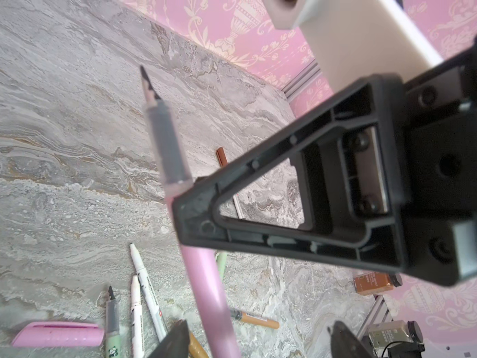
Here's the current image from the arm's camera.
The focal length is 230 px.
Question: To reach the pink pen at pixel (177,181), which way would the marble at pixel (48,191) need to slide across the image, right or left?
(A) left
(B) right
Answer: B

Question: Relative to the green pen at pixel (112,341), is the gripper positioned on the left or the right in this image?
(A) right
(B) left
Answer: A

Question: Determine whether the pink pen at pixel (177,181) is down or up from the green pen at pixel (112,341) in the image.
(A) down
(B) up
Answer: B

Question: Is the gripper's fingertip position short of the marble at pixel (48,191) after moving 3in forward?
(A) No
(B) Yes
Answer: B

Question: On the screen, which way vertically is the green pen at pixel (112,341) from the marble at pixel (48,191)? Up or down?
(A) down
(B) up
Answer: A

Question: Is 6in of forward travel too little to carry the fingertips to the point where they line up with the green pen at pixel (112,341)?
(A) Yes
(B) No
Answer: B

